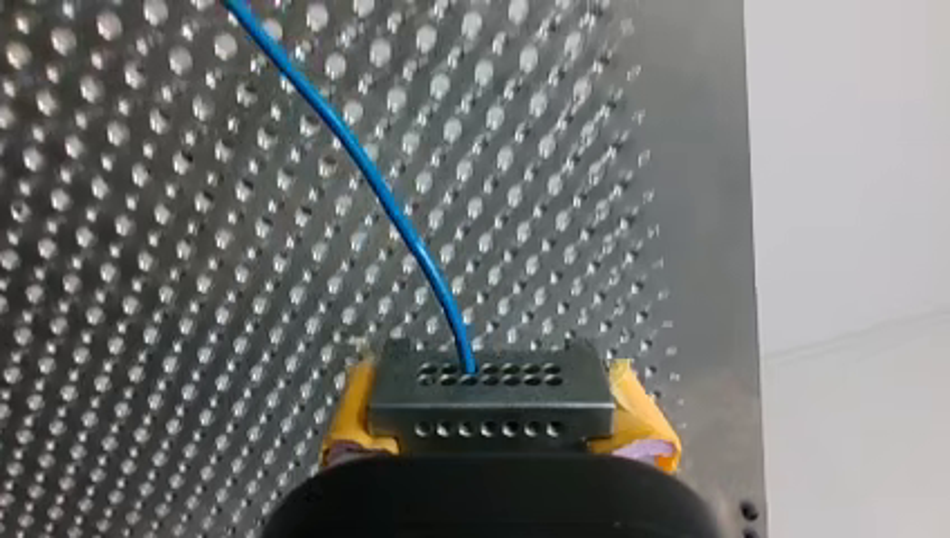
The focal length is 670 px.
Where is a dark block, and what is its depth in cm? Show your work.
Pixel: (494, 386)
Edges: (368, 395), (610, 395)
Size in the image = 610 - 368 = 242 px
Actual size ≈ 4.1 cm
Depth = focal length * actual size / size in the image = 670 * 4.1 / 242 = 11.4 cm
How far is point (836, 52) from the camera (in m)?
0.30
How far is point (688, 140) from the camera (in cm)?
31.6
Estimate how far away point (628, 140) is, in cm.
31.4
